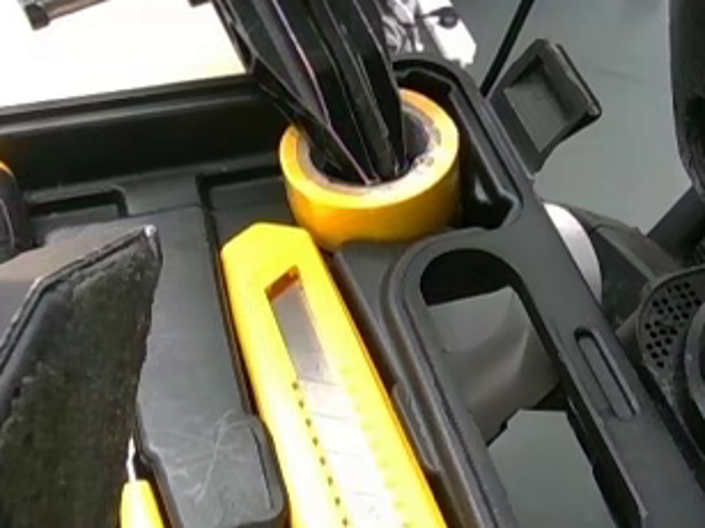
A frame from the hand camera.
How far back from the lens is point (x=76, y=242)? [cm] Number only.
8.7

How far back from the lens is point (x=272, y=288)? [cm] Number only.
22.8

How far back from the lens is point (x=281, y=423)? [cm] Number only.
20.2

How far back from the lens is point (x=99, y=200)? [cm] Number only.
25.1

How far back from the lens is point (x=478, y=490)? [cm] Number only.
18.4

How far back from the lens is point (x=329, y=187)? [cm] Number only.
23.8

